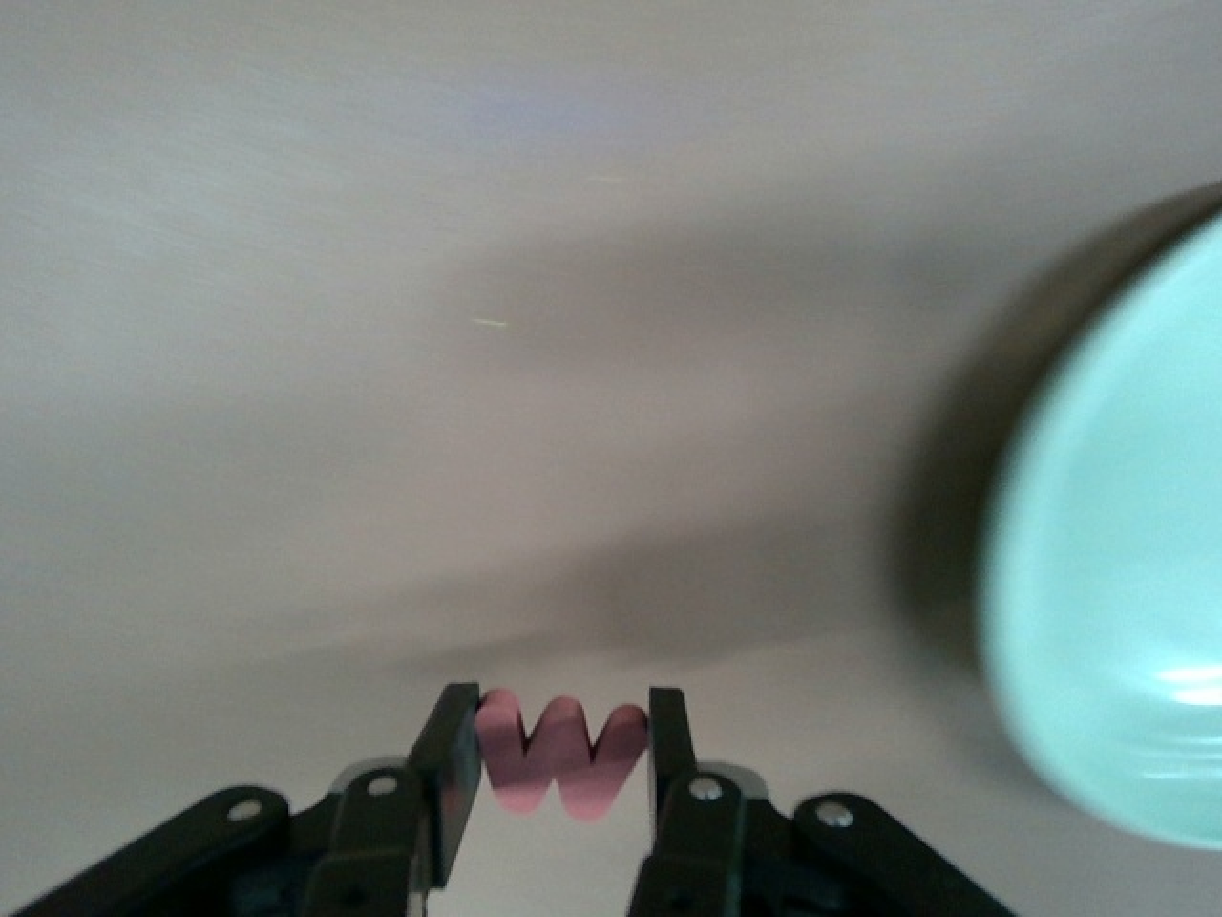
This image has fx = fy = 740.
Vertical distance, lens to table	18.6 cm.
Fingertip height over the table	4.8 cm.
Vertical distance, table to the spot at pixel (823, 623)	0.0 cm.
